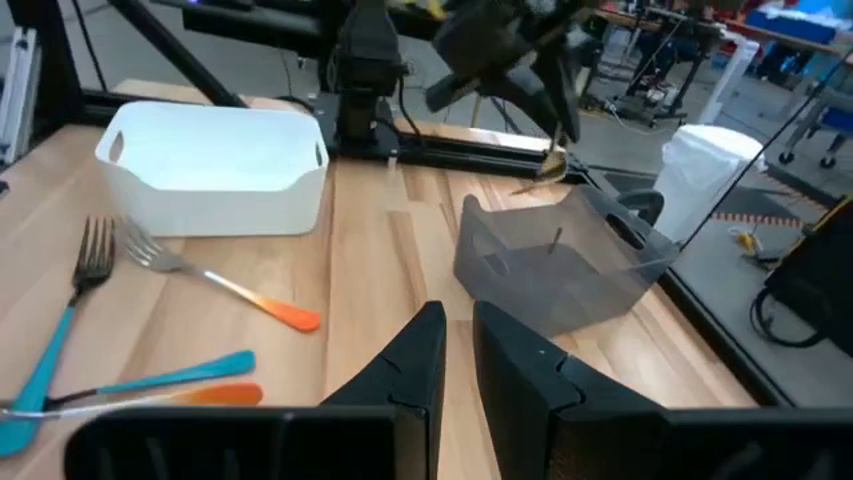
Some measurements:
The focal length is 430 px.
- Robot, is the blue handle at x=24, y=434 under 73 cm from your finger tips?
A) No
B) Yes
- B)
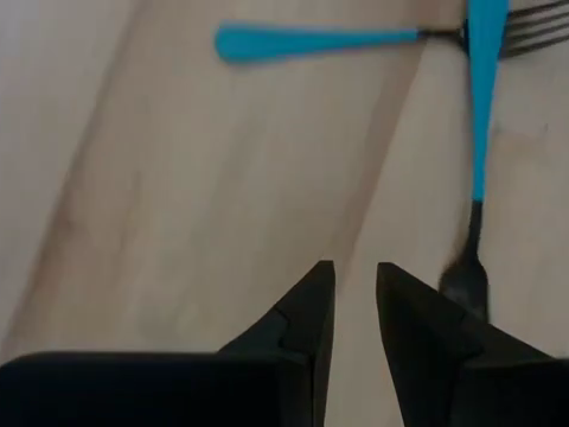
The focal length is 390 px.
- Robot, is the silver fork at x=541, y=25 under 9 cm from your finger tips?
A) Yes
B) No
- B)
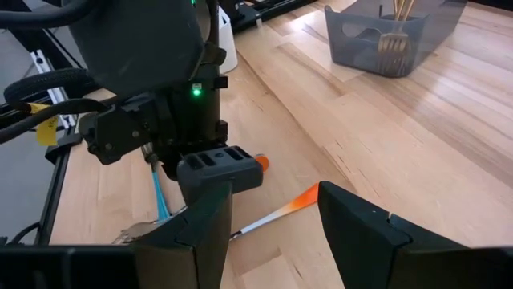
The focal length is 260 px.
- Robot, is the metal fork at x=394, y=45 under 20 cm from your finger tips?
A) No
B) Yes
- A)
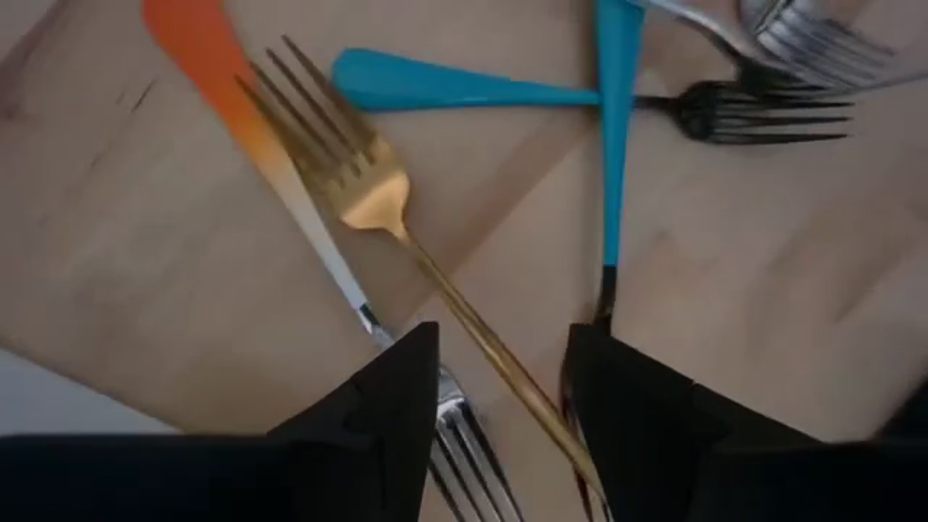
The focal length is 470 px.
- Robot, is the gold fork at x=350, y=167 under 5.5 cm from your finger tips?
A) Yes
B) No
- B)
